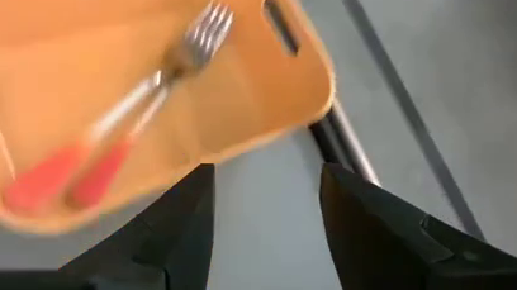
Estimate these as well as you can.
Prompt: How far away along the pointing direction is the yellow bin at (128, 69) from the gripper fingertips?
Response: 192 millimeters

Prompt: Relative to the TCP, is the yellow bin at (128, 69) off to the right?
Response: no

